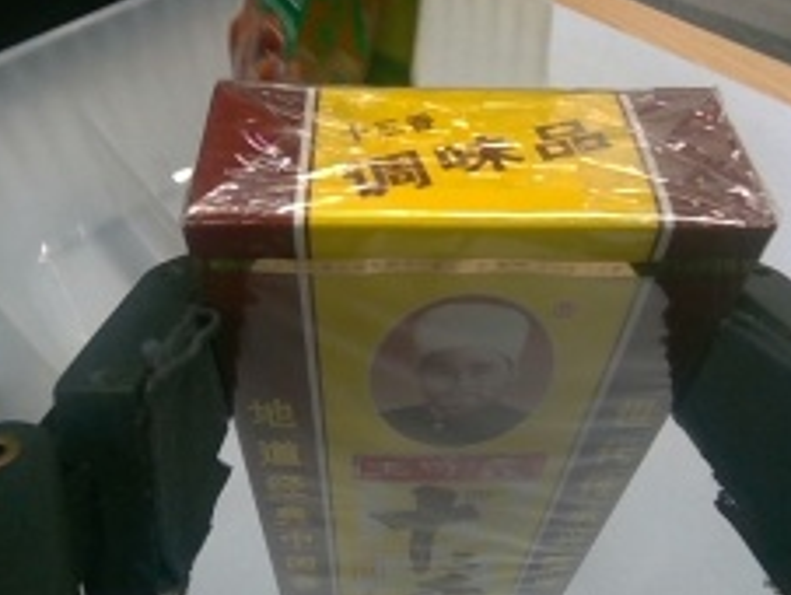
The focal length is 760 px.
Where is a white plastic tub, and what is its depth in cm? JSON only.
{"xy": [47, 141], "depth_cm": 32.8}
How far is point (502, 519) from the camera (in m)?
0.113
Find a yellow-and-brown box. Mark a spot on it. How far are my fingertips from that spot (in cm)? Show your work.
Where the fingertips would meet: at (447, 302), depth ≈ 11.2 cm
Yellow-and-brown box: at (474, 250), depth ≈ 6.9 cm
Ahead = object depth - fingertip depth = 6.9 - 11.2 = -4.3 cm
Right of the fingertips ≈ -0.1 cm
Down from the fingertips ≈ -0.7 cm
Total distance = √(ahead² + right² + down²) = √((-4.3)² + (-0.1)² + (-0.7)²) = 4.4 cm
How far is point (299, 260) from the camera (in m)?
0.070
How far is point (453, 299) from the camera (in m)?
0.073
